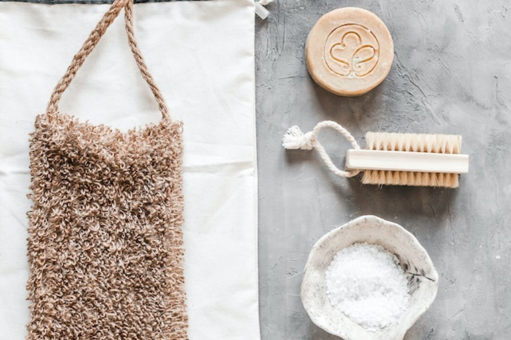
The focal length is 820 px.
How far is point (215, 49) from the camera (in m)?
0.641
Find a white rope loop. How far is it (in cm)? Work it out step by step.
Location: (313, 143)
Edge pixels: (287, 131), (359, 170)
Span in pixels = √((359 - 287)² + (170 - 131)²) = 82 px
Actual span ≈ 6.5 cm
Distance = focal length · actual span / span in pixels = 820 · 6.5 / 82 = 65.0 cm
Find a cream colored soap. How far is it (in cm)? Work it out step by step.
Location: (350, 51)
Edge pixels: (323, 88), (375, 15)
Span in pixels = √((375 - 323)² + (88 - 15)²) = 90 px
Actual span ≈ 7.0 cm
Distance = focal length · actual span / span in pixels = 820 · 7.0 / 90 = 63.8 cm
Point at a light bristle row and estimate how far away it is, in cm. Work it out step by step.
Location: (413, 142)
Edge pixels: (365, 140), (460, 144)
Span in pixels = √((460 - 365)² + (144 - 140)²) = 95 px
Actual span ≈ 7.4 cm
Distance = focal length · actual span / span in pixels = 820 · 7.4 / 95 = 63.9 cm
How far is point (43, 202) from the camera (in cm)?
60.7
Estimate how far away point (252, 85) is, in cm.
64.6
